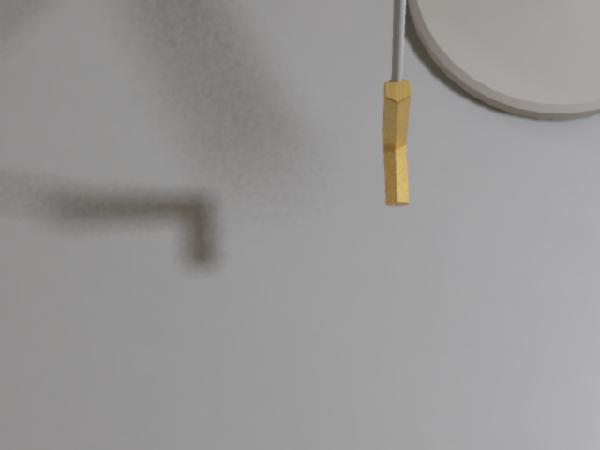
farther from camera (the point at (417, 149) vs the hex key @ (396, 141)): the point at (417, 149)
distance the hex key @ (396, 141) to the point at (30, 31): 23.4 centimetres
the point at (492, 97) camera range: 60.2 centimetres
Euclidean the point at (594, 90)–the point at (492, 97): 4.4 centimetres
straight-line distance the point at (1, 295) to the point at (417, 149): 19.3 centimetres
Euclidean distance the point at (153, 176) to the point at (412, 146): 11.6 centimetres
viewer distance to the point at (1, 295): 60.4 centimetres
